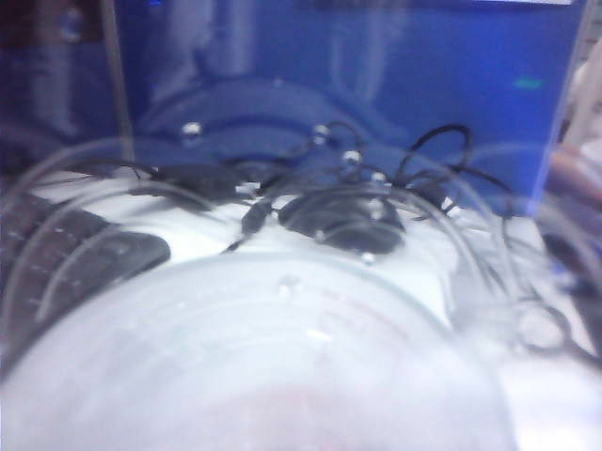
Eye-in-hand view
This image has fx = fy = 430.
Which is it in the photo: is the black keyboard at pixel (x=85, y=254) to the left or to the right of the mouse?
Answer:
Left.
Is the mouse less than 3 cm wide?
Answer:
No.
